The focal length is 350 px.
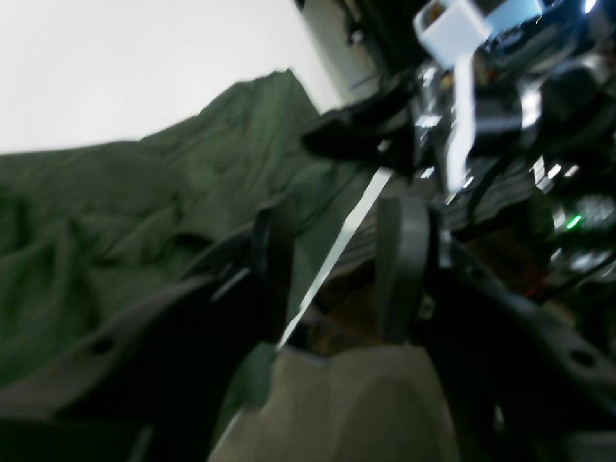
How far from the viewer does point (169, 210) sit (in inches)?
10.16

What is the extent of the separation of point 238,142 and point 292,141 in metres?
0.07

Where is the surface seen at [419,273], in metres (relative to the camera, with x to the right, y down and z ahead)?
(0.028, 0.011, 0.085)

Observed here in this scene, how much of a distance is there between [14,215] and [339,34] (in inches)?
20.52

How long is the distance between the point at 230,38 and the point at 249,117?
9.3 centimetres

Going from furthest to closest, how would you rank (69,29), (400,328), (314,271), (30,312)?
(314,271), (69,29), (30,312), (400,328)

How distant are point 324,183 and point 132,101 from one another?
0.20 metres

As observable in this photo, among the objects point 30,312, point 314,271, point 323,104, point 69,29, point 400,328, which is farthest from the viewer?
point 323,104

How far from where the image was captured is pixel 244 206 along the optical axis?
308 mm

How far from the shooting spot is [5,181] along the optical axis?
0.661ft

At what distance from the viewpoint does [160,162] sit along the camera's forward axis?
270mm

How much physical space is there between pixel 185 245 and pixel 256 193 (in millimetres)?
91

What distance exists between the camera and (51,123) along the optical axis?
0.23 metres

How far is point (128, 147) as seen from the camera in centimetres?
25.9

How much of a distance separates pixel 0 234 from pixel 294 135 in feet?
0.88

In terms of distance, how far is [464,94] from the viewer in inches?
8.85

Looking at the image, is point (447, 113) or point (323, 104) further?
point (323, 104)

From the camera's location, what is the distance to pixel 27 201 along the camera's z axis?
0.21m

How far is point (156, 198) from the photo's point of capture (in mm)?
257

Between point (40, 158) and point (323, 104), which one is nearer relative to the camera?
point (40, 158)

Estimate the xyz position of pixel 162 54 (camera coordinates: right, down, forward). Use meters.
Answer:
(-0.119, -0.147, 0.305)

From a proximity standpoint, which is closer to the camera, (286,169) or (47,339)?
(47,339)

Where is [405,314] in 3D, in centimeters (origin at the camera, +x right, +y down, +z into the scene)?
(2.6, 2.2, 9.0)
